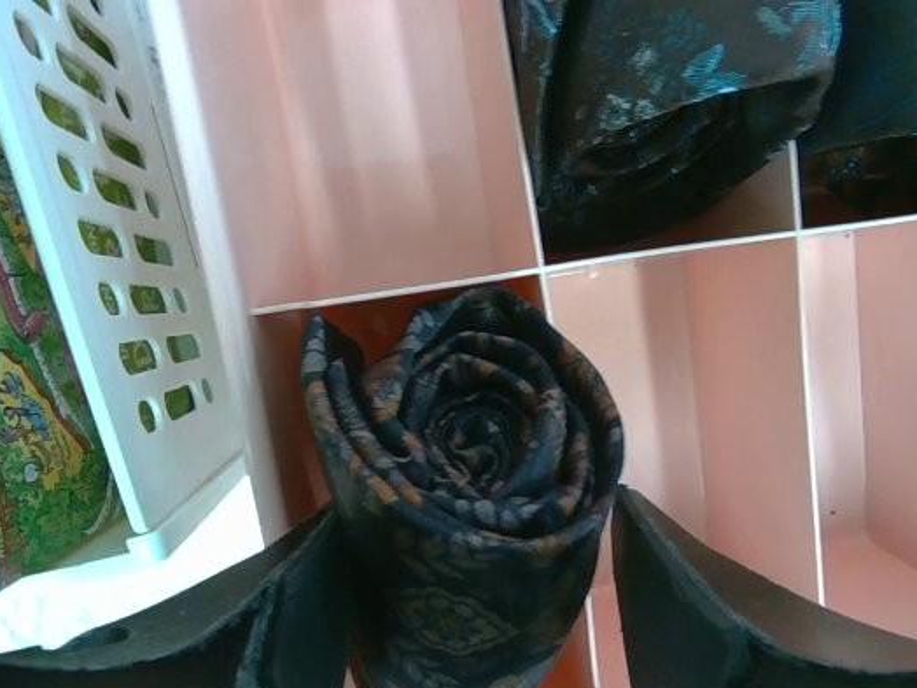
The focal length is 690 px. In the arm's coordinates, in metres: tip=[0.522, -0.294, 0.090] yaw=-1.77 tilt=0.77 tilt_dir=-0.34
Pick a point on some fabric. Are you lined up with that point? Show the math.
Fabric: at (473, 447)
Spot straight below the gripper: (486, 508)
Error right in the picture ≈ -0.004 m
Error up in the picture ≈ 0.016 m
Picture right, in the arm's axes = (cos(yaw), sin(yaw)) = (cos(-1.77), sin(-1.77)) = (-0.198, -0.980)
Picture up, in the arm's axes = (-sin(yaw), cos(yaw)) = (0.980, -0.198)
Move = error right · picture right + error up · picture up = -0.004 · (-0.198, -0.980) + 0.016 · (0.980, -0.198) = (0.016, 0.001) m
New position = tip + move = (0.522, -0.294) + (0.016, 0.001) = (0.538, -0.293) m
Distance to move = √(0.016² + 0.001²) = 0.016 m
Lined up (within 0.02 m)? 0.016 < 0.02, so yes
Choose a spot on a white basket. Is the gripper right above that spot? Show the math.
White basket: at (170, 463)
Spot straight below the gripper: (486, 508)
Error right in the picture ≈ -0.066 m
Error up in the picture ≈ 0.011 m
Picture right, in the arm's axes = (cos(yaw), sin(yaw)) = (cos(-1.77), sin(-1.77)) = (-0.198, -0.980)
Picture up, in the arm's axes = (-sin(yaw), cos(yaw)) = (0.980, -0.198)
Move = error right · picture right + error up · picture up = -0.066 · (-0.198, -0.980) + 0.011 · (0.980, -0.198) = (0.024, 0.063) m
New position = tip + move = (0.522, -0.294) + (0.024, 0.063) = (0.546, -0.231) m
Distance to move = √(0.024² + 0.063²) = 0.067 m
Lined up (within 0.02 m)? 0.067 ≥ 0.02, so no
